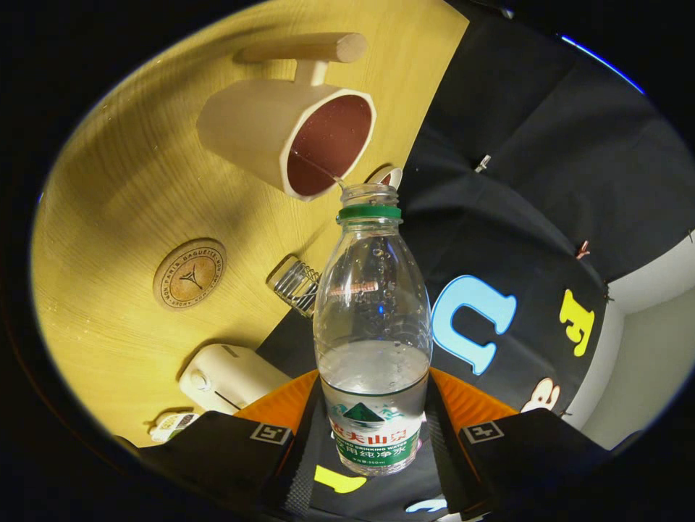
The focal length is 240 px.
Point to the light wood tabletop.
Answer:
(125,196)

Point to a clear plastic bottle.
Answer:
(372,325)

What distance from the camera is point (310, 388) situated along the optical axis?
11.1 cm

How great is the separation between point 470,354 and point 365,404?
0.661 metres

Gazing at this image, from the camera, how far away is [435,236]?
0.758m

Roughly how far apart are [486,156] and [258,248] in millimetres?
927

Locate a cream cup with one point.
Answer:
(287, 133)

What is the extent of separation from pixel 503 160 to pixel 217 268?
101.7cm

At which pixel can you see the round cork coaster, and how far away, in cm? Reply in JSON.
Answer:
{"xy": [190, 274], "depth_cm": 21.2}

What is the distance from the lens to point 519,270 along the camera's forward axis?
28.53 inches

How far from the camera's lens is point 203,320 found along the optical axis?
0.895ft

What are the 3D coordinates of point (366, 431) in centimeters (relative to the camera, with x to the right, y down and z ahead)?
(0.6, 9.9, 9.0)

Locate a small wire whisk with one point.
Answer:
(295, 284)

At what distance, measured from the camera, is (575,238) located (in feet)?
2.386

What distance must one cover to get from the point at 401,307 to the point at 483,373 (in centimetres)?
71.5

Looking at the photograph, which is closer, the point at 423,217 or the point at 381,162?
the point at 381,162

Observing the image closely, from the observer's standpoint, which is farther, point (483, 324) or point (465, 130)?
point (465, 130)

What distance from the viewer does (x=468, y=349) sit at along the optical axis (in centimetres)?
59.7

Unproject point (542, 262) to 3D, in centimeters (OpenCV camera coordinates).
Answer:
(81.3, -0.1, 75.2)

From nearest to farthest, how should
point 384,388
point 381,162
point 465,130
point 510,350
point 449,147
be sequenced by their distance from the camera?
point 384,388 < point 381,162 < point 510,350 < point 465,130 < point 449,147

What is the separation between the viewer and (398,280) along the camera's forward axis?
0.331 ft

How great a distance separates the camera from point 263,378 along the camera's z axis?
285mm
